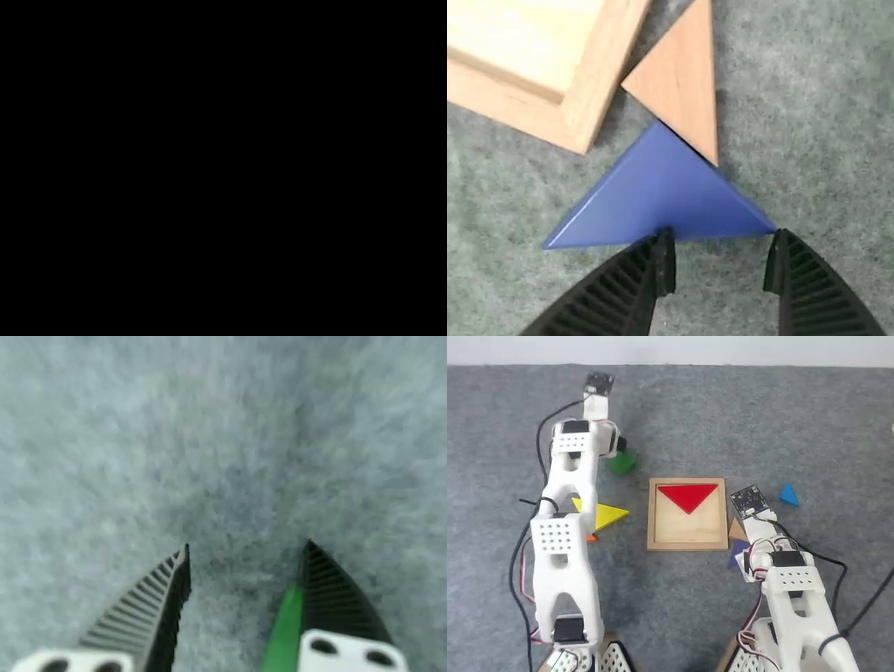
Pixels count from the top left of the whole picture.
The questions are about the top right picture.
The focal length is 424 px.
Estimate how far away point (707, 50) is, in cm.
11.2
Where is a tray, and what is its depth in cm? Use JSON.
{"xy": [602, 53], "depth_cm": 11.2}
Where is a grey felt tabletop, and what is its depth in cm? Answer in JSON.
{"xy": [888, 117], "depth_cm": 12.9}
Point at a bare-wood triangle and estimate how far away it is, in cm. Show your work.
Location: (681, 76)
Edge pixels: (625, 78), (714, 75)
Apparent span = √((714 - 625)² + (78 - 75)²) = 89 px
Actual span ≈ 2.3 cm
Distance from the camera = focal length × actual span / apparent span = 424 × 2.3 / 89 = 11.0 cm
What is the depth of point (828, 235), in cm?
13.2
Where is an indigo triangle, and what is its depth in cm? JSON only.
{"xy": [657, 198], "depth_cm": 11.5}
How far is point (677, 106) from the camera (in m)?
0.113
